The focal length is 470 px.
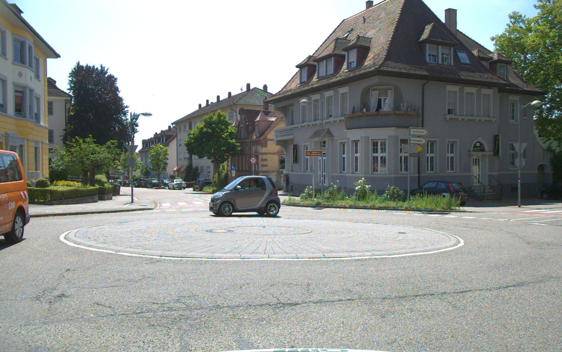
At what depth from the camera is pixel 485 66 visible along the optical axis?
3980 centimetres

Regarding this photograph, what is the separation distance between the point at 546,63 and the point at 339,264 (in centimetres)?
4250

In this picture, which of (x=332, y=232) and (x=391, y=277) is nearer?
(x=391, y=277)

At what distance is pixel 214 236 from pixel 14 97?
2749 cm

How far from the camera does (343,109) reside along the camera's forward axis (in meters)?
35.4

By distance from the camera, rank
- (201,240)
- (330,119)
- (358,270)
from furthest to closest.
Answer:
(330,119)
(201,240)
(358,270)

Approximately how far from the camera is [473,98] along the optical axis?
35.6 m

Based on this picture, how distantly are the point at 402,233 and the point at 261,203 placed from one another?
7.17 m

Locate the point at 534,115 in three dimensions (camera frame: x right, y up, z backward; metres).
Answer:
(23.28, 5.16, -44.21)

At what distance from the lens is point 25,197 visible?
1050 cm

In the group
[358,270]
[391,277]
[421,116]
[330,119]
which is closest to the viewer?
[391,277]

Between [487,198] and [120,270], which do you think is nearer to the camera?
[120,270]

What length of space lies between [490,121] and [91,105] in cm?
4032

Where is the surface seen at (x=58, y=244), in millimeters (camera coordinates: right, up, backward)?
(-4711, -1409, -9796)

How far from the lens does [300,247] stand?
9.30 m

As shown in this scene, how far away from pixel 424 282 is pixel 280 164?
163 feet

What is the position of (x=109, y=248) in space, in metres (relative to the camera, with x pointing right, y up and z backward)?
(-3.31, -1.35, -8.90)

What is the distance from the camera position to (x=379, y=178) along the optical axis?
31.4 meters

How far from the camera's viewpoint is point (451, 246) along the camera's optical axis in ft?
33.1

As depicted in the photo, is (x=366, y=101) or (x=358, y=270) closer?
(x=358, y=270)

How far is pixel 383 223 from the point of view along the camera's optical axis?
16.1 meters

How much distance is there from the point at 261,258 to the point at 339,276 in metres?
1.80

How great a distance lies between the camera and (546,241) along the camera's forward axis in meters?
11.4
